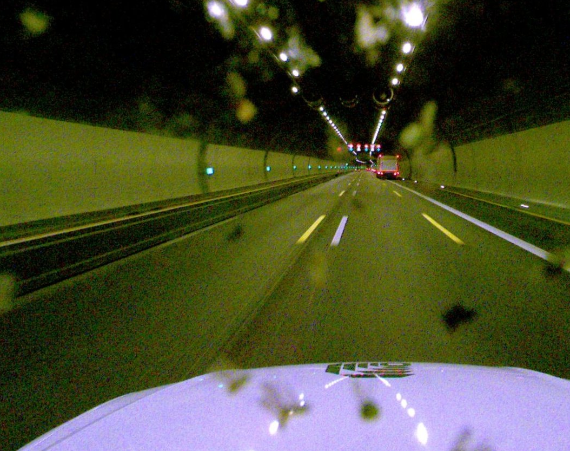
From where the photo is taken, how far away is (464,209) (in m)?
18.0

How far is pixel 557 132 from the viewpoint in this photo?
1743 cm

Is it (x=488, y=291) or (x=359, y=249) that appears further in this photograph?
(x=359, y=249)

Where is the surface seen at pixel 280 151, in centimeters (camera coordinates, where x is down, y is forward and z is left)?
(-823, 5850, 24)

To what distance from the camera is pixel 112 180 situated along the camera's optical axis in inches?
835

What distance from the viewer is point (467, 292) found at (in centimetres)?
614

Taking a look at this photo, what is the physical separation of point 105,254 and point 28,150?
28.4ft

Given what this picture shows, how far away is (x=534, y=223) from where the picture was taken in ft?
42.5

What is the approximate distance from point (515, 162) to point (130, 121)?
1705 cm

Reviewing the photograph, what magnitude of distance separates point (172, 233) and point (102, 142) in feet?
31.3

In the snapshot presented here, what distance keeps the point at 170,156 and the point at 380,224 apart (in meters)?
16.0

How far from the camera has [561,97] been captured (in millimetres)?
15840

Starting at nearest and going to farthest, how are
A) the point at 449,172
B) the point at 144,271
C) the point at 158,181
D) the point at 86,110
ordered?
the point at 144,271, the point at 86,110, the point at 158,181, the point at 449,172

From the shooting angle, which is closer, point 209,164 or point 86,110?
point 86,110

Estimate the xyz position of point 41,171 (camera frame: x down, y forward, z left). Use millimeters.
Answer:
(-1690, 16934, 7166)

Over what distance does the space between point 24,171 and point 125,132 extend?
6055mm

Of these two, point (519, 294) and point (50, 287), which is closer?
point (519, 294)

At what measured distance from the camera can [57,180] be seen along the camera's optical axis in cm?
1766

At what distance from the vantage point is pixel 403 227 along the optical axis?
12851 mm

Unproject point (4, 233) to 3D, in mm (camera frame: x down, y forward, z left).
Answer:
(80, 13633, 6491)

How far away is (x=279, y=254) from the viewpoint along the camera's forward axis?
9.42 m

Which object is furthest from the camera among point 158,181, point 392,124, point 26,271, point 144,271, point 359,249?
point 392,124

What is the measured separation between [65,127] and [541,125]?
16.8m
